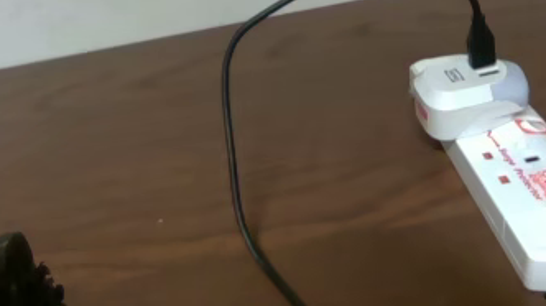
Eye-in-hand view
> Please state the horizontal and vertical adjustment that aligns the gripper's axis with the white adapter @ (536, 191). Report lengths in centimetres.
right by 13.5 centimeters and down by 10.7 centimeters
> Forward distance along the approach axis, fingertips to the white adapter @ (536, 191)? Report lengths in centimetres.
17.4 centimeters
